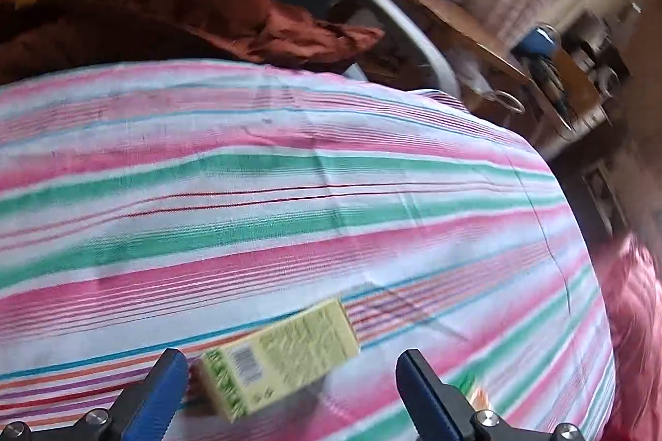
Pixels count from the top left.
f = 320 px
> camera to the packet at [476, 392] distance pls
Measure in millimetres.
approximately 185 millimetres
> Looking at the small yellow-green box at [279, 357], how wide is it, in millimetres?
approximately 30 millimetres
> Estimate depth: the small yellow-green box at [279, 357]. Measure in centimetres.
approximately 12.9 centimetres
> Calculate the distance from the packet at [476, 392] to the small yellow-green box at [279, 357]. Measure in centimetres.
approximately 15.7 centimetres
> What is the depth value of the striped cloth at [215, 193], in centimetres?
approximately 17.9 centimetres
